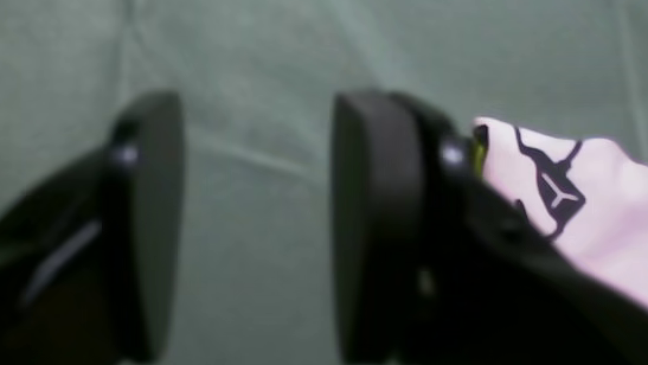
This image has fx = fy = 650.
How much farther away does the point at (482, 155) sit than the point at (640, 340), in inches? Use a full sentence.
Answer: The point at (482, 155) sits deeper in the scene than the point at (640, 340), by 7.1 inches.
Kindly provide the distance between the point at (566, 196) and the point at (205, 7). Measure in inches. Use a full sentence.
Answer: The point at (566, 196) and the point at (205, 7) are 5.7 inches apart.
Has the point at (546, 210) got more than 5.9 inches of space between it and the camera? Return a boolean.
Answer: true
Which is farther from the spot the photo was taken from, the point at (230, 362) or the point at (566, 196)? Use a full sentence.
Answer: Comparing the point at (566, 196) and the point at (230, 362), the more distant object is the point at (566, 196).
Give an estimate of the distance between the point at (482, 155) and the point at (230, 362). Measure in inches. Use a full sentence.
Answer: The distance from the point at (482, 155) to the point at (230, 362) is 4.8 inches.
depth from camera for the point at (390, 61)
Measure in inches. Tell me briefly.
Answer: The point at (390, 61) sits 10.0 inches from the camera.
